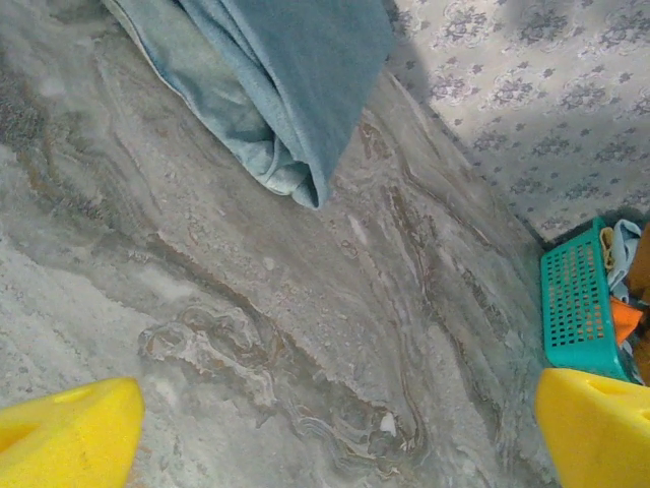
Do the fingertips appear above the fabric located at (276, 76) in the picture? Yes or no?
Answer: no
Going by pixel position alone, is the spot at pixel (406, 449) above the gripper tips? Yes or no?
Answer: no
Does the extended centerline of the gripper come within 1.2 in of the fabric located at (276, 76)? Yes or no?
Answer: no
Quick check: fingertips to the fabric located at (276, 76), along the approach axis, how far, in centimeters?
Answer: 23 cm
